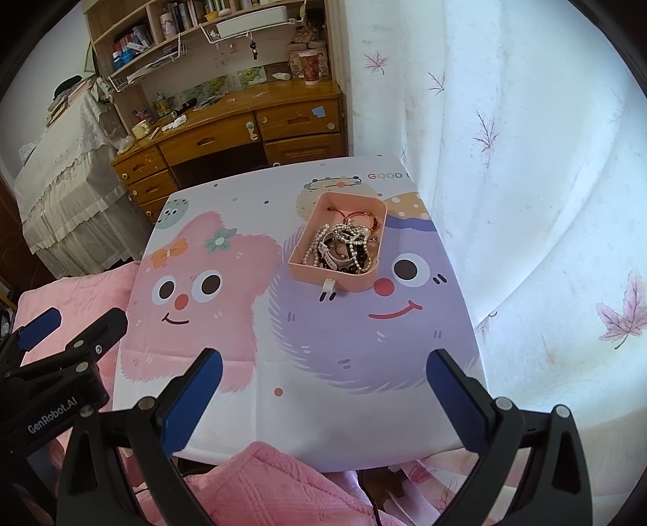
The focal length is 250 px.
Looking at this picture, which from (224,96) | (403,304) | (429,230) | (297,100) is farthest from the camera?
(224,96)

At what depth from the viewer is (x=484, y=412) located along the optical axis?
6.1 cm

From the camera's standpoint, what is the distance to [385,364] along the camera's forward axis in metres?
0.33

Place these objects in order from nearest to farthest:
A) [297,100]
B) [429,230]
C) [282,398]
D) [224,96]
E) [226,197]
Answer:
1. [282,398]
2. [429,230]
3. [226,197]
4. [297,100]
5. [224,96]

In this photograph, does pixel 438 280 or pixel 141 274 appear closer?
pixel 438 280

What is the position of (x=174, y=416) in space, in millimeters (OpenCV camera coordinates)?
(-51, 47, 63)

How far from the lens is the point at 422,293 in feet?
1.24

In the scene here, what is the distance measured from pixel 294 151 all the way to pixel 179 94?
37.61 inches

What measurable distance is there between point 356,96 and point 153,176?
105.8cm

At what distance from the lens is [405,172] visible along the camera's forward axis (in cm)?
54.6

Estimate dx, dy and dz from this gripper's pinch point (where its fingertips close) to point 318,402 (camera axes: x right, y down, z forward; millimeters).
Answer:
(-9, 134, 179)

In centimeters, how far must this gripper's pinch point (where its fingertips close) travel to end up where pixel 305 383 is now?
22.6

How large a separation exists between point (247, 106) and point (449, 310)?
101.1cm

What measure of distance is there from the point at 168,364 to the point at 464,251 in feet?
1.74

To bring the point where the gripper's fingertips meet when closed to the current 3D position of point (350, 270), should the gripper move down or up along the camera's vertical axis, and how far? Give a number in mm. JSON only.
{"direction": "up", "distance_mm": 50}

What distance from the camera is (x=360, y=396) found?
1.009 ft

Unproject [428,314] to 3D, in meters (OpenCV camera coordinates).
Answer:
(0.162, 0.057, 0.357)

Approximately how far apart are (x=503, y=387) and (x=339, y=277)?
11.35 inches

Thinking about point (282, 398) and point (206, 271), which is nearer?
point (282, 398)

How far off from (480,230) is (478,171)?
80mm

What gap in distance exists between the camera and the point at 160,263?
475 millimetres

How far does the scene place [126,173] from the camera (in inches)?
35.40

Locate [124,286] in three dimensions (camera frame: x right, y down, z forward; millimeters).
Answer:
(-665, 28, 623)

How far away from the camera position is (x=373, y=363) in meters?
0.33

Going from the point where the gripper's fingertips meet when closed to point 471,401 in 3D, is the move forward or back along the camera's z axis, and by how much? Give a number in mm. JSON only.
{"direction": "back", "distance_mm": 61}

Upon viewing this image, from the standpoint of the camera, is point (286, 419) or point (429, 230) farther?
point (429, 230)

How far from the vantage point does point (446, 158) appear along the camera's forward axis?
310 mm
